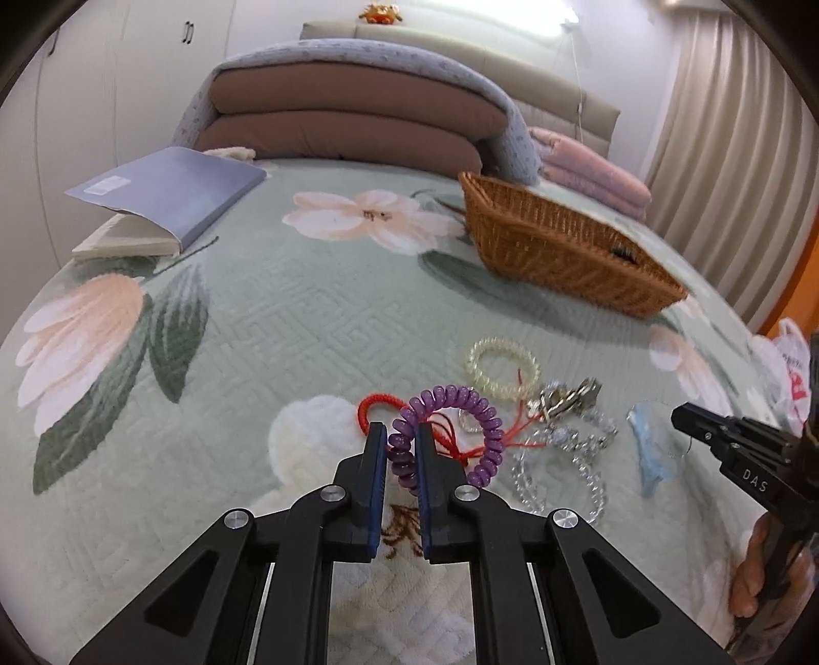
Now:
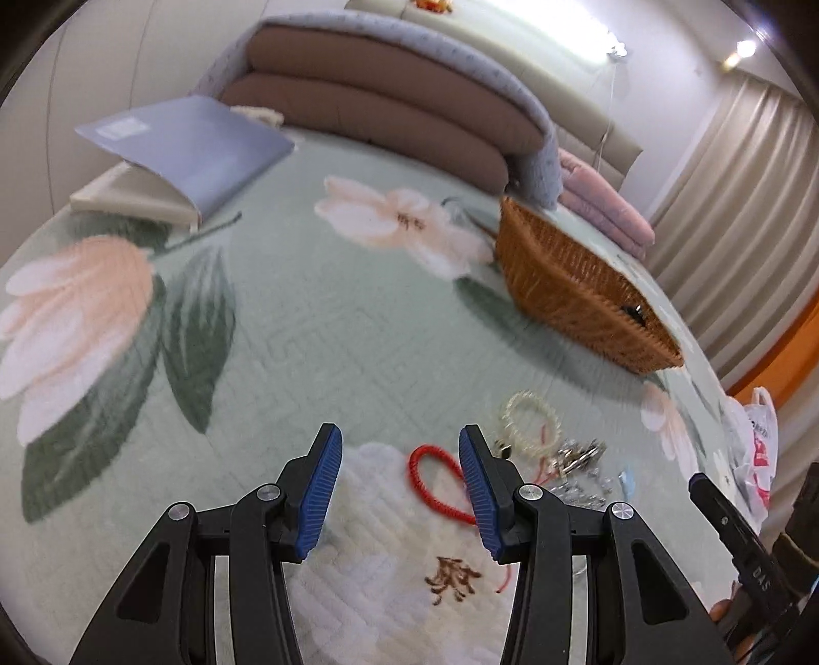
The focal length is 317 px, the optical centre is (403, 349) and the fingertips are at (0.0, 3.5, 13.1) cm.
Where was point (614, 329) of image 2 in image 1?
[596, 270]
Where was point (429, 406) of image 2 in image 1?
[384, 362]
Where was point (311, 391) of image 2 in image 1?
[268, 359]
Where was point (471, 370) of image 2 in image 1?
[432, 325]
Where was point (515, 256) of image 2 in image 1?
[476, 221]
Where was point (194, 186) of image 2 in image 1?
[173, 220]
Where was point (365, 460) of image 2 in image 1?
[313, 412]
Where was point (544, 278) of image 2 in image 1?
[503, 231]
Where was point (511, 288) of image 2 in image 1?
[480, 253]
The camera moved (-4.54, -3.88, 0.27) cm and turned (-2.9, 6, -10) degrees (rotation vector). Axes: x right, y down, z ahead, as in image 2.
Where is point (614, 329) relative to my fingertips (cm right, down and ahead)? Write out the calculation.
In image 1: (596, 270)
Lens distortion: too large to triangulate
Estimated depth ≈ 26.9 cm
Right of the camera ≈ 21.4 cm
Down from the camera ≈ -2.1 cm
From the fingertips = (right, down, depth) - fingertips = (21.4, -2.1, 26.9) - (0.0, 3.5, 13.1) = (21.4, -5.6, 13.8) cm
Between the fingers? no
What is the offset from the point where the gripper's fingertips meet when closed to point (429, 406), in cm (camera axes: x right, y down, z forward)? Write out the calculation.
In image 1: (384, 362)
Lens distortion: small
Without the rotation = (384, 362) rotated by (2.9, -6, 10) degrees = (350, 340)
Parallax in x = 350 - 429 = -79 px
Pixels from centre = 350 - 403 = -53 px
Depth = (focal length * move right - pixels from centre * move ahead) / parallax = (317 * (-4.54) - (-53) * 0.27) / (-79) = (-1439.18 - (-14.31)) / (-79) = -1424.87 / (-79) = 18.0 cm
Right of the camera = (x - centre x) * depth / focal length = (429 - 403) * 18.0 / 317 = 1.5 cm
Down from the camera = (y - centre y) * depth / focal length = (406 - 349) * 18.0 / 317 = 3.2 cm
From the fingertips = (right, down, depth) - fingertips = (1.5, 3.2, 18.0) - (0.0, 3.5, 13.1) = (1.5, -0.3, 4.9) cm
Between the fingers? no
